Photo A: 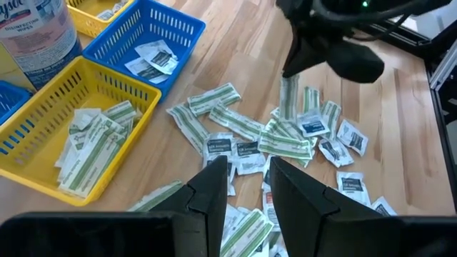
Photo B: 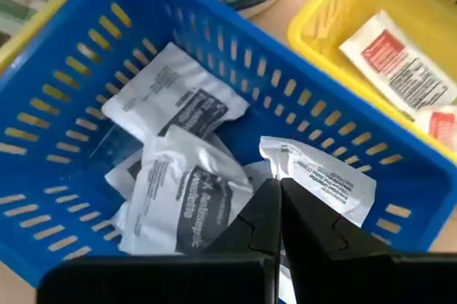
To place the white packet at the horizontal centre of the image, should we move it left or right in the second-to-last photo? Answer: left
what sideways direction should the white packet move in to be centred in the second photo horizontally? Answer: left
